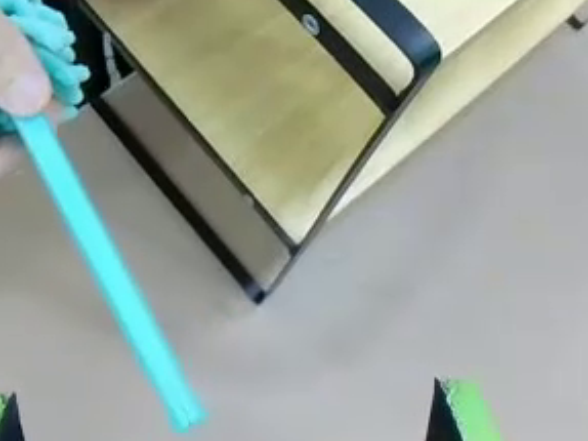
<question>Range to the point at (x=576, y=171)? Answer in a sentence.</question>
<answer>The point at (x=576, y=171) lies at roughly 61.5 cm from the camera.</answer>
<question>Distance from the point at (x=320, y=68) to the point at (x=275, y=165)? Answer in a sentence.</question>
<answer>The estimated distance from the point at (x=320, y=68) to the point at (x=275, y=165) is 6.5 cm.</answer>
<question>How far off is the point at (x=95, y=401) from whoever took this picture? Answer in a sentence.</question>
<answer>The distance between the lens and the point at (x=95, y=401) is 49.8 cm.</answer>
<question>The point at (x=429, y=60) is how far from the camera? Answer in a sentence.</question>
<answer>The scene depth at the point at (x=429, y=60) is 20.4 cm.</answer>
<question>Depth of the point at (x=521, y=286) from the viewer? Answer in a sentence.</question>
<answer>The estimated depth of the point at (x=521, y=286) from the camera is 57.7 cm.</answer>
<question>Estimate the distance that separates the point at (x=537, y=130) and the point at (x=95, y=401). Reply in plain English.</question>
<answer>Straight-line distance, the point at (x=537, y=130) to the point at (x=95, y=401): 42.2 cm.</answer>
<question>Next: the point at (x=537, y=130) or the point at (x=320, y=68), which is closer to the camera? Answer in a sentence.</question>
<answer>The point at (x=537, y=130) and the point at (x=320, y=68) differ in depth, and the closer of them is the point at (x=320, y=68).</answer>
